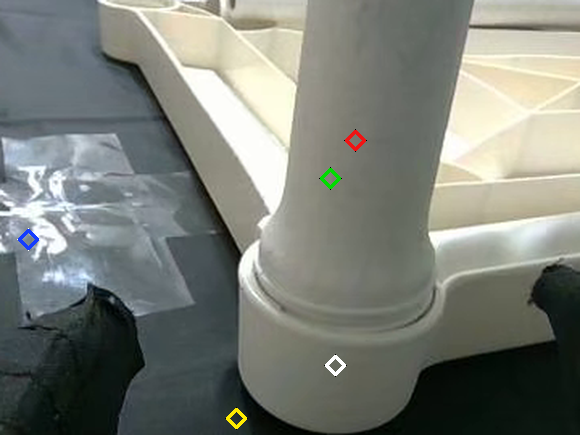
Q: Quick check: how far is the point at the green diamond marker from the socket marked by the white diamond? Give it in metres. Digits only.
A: 0.043
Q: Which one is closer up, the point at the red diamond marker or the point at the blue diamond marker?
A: point at the red diamond marker
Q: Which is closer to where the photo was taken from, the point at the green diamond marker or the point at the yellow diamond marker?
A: point at the green diamond marker
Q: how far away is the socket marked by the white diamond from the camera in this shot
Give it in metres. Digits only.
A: 0.148
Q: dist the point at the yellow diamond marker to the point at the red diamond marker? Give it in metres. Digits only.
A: 0.081
